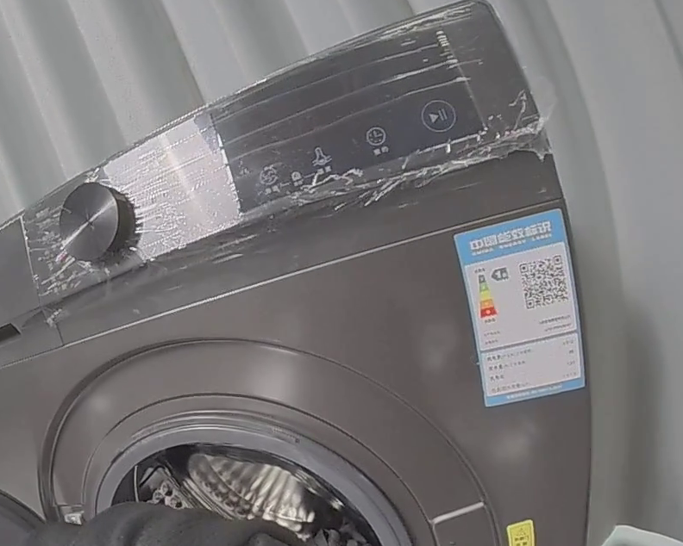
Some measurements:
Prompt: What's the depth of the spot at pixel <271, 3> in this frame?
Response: Depth: 31.0 inches.

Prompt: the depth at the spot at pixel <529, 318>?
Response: The camera is 11.5 inches from the spot at pixel <529, 318>.

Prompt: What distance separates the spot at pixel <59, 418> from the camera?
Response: Maybe 13.8 inches.

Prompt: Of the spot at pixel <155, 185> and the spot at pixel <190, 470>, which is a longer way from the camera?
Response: The spot at pixel <190, 470> is further away.

